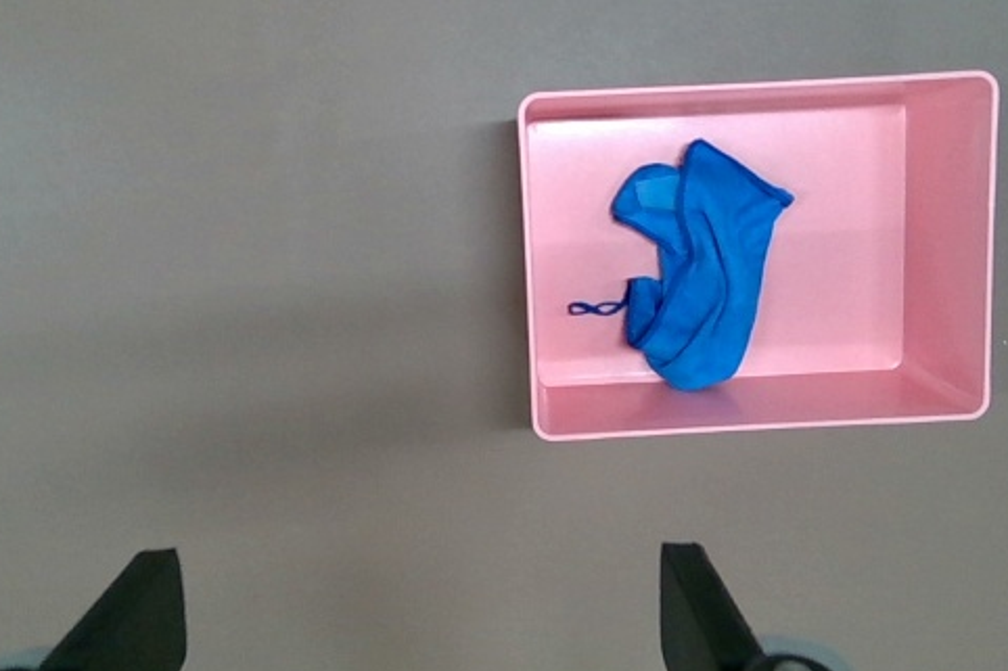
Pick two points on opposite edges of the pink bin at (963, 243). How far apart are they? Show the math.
True size ≈ 33.2 cm
Opposite edges: (526, 268), (991, 244)
Apparent size = √((991 - 526)² + (268 - 244)²) = 466 px
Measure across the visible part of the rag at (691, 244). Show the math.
True size ≈ 17.0 cm
Opposite edges: (646, 358), (728, 155)
Apparent size = √((728 - 646)² + (358 - 155)²) = 219 px
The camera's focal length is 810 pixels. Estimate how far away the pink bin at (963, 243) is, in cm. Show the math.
Depth = focal length · true size / apparent size = 810 · 33.2 / 466 = 57.7 cm
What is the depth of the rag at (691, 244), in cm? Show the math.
Depth = focal length · true size / apparent size = 810 · 17.0 / 219 = 62.9 cm
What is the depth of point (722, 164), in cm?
62.5
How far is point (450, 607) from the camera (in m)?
0.687
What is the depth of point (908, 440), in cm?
66.1
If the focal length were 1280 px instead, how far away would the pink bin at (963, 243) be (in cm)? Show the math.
Depth = focal length · true size / apparent size = 1280 · 33.2 / 466 = 91.2 cm
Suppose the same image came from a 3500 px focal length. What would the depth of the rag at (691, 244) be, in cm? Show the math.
Depth = focal length · true size / apparent size = 3500 · 17.0 / 219 = 271.7 cm
